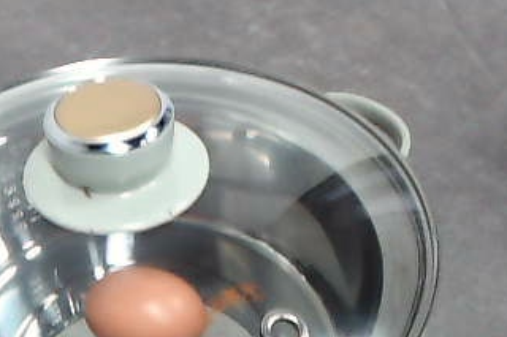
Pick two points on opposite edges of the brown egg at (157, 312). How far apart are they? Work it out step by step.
Actual span: about 5.3 cm
Opposite edges: (84, 312), (208, 312)
Apparent span = 208 - 84 = 124 px
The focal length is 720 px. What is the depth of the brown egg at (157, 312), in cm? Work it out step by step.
Depth = focal length * actual span / apparent span = 720 * 5.3 / 124 = 30.8 cm
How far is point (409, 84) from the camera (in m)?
0.569
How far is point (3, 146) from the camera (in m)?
0.354
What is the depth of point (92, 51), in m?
0.636
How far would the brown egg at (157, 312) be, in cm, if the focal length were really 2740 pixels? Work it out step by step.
Depth = focal length * actual span / apparent span = 2740 * 5.3 / 124 = 117.1 cm
